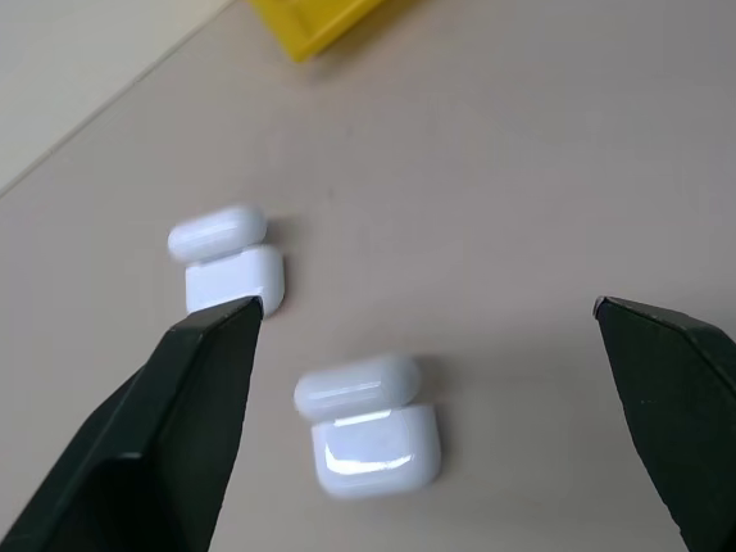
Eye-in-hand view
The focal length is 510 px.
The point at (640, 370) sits 0.085 meters from the camera.
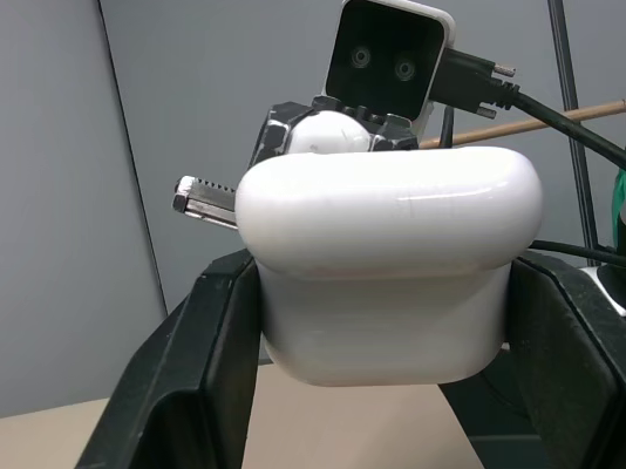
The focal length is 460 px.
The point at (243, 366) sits 0.079 meters from the camera.
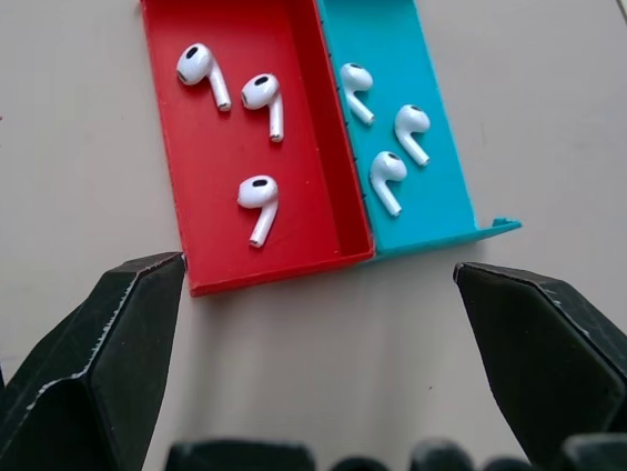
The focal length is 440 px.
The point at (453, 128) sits 0.236 meters from the camera.
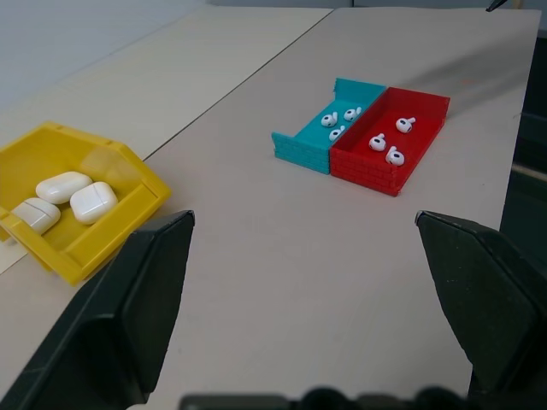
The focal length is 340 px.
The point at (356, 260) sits 0.268 meters from the camera.
